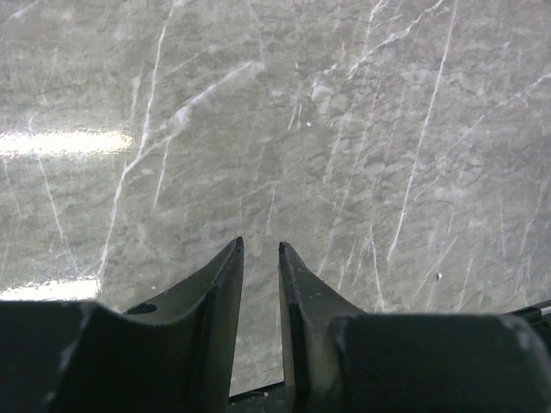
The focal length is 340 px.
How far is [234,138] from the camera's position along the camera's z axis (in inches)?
12.07

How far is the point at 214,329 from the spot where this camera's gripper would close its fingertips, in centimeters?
5.9

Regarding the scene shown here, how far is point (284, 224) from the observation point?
32.9 centimetres

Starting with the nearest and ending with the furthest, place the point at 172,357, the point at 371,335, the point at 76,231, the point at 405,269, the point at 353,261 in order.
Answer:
the point at 371,335 < the point at 172,357 < the point at 76,231 < the point at 353,261 < the point at 405,269

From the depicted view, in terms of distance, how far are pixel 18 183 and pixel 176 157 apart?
0.386 feet

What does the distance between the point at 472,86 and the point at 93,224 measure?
1.456ft

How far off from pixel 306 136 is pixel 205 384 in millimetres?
278

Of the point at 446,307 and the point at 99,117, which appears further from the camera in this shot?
the point at 446,307

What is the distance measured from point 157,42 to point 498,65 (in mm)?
413

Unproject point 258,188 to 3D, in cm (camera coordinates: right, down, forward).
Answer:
(-1.5, -1.9, 31.7)

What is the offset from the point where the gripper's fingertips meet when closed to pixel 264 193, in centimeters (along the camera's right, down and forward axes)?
(-0.3, -3.2, 17.0)

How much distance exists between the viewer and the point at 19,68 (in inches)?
9.66

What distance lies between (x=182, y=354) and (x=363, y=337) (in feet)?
0.139

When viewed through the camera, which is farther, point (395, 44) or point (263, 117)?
point (395, 44)

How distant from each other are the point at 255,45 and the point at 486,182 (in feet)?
1.095

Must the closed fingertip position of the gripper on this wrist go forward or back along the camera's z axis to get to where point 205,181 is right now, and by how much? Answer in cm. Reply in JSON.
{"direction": "forward", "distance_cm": 15.0}

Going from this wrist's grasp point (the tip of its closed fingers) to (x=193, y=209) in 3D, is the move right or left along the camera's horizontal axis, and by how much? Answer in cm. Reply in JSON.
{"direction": "left", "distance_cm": 6.5}

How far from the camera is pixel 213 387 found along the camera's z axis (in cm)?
9.5

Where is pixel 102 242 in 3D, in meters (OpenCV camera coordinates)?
(-0.139, 0.027, 0.272)

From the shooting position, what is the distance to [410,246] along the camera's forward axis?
387 mm

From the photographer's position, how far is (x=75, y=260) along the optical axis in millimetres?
266

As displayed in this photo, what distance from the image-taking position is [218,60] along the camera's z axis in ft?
0.975

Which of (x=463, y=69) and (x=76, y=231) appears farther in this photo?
(x=463, y=69)

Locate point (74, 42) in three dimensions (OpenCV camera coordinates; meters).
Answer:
(-0.154, -0.128, 0.257)

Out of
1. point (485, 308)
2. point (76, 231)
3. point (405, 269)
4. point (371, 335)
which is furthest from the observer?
point (485, 308)

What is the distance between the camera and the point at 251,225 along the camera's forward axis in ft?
1.040

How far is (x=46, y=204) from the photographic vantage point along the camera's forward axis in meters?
0.256
